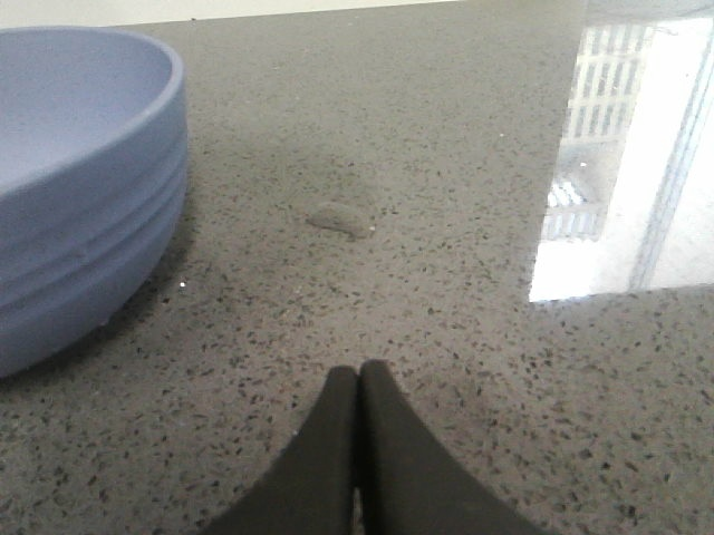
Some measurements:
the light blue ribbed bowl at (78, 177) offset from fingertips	Left by 0.061 metres, up by 0.045 metres, forward by 0.020 metres
